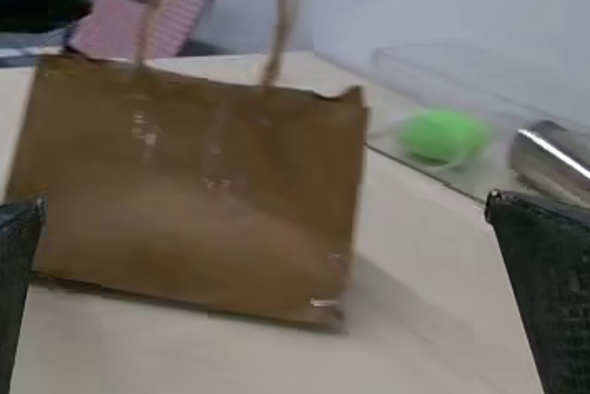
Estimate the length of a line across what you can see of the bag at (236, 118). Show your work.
True size ~ 18.8 cm
Edges: (34, 84), (363, 140)
Apparent size = sqrt((363 - 34)**2 + (140 - 84)**2) = 334 px
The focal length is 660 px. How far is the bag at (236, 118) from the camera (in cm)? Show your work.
Distance = focal length * true size / apparent size = 660 * 18.8 / 334 = 37.1 cm
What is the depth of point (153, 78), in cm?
37.4
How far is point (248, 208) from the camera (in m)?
0.375
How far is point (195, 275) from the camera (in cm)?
37.0
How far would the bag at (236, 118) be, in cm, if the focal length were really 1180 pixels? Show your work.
Distance = focal length * true size / apparent size = 1180 * 18.8 / 334 = 66.4 cm
